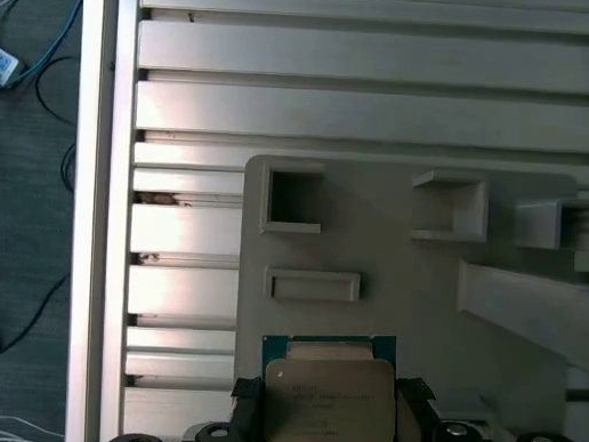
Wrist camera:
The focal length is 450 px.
**Question:** Guess how far the spot at (509, 254) is from the lens.
**Answer:** Approx. 28.8 cm

**Question:** What's the range from the camera to the spot at (471, 144)?
**Answer:** Approx. 29.4 cm

**Question:** How far is the spot at (509, 254) to the cpu at (328, 424)?
**Answer:** Approx. 19.9 cm

**Question:** In this picture, how far from the camera is the cpu at (328, 424)?
**Answer:** Approx. 14.2 cm

**Question:** Check if the spot at (471, 439) is closer to camera than the spot at (23, 342).
**Answer:** Yes

**Question:** Is the spot at (10, 7) out past 52 cm from the camera?
**Answer:** Yes

**Question:** Range to the spot at (48, 35)?
**Answer:** Approx. 110.2 cm

